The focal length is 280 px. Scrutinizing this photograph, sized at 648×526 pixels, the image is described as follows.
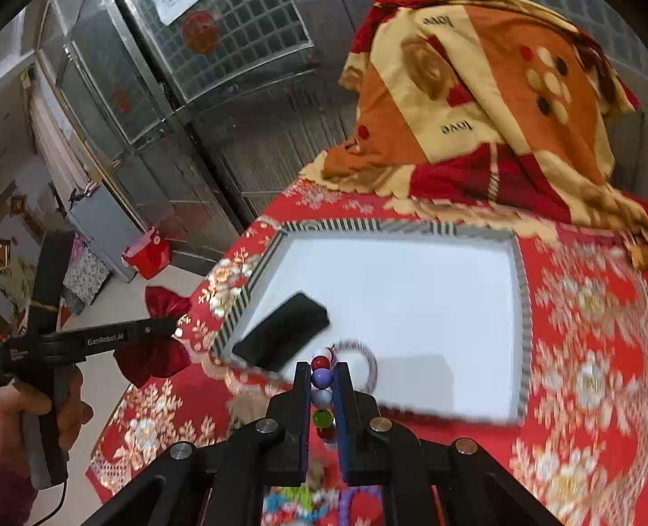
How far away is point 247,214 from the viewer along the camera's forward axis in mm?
1332

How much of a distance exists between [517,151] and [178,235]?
7.311 feet

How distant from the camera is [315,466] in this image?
0.19 m

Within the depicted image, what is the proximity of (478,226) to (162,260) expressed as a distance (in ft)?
8.29

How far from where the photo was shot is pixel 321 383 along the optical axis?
0.372ft

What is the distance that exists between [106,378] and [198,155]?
1.76 m

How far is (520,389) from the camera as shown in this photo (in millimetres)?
177

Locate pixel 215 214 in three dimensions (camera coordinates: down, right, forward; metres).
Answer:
(-0.265, -0.562, 1.361)

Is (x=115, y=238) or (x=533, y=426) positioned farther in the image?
(x=115, y=238)

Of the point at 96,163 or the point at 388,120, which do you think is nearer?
the point at 388,120

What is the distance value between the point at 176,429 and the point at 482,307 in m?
0.40

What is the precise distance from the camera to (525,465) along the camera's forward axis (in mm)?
143

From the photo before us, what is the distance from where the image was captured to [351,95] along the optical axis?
2.109 ft

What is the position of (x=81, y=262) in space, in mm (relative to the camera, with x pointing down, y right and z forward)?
(-127, -2692, 2221)

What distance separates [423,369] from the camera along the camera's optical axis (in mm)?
242

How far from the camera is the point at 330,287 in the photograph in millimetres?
351

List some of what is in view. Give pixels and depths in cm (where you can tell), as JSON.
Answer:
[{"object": "red floral cloth", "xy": [592, 387]}, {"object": "grey beaded bracelet", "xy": [367, 353]}, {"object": "black pouch", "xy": [281, 333], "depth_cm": 28.7}, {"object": "striped-rim white tray", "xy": [403, 227], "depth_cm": 35.3}, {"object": "colourful bead bracelet", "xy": [322, 378]}]

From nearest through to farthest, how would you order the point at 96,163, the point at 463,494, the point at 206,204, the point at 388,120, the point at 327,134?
the point at 463,494
the point at 388,120
the point at 327,134
the point at 206,204
the point at 96,163
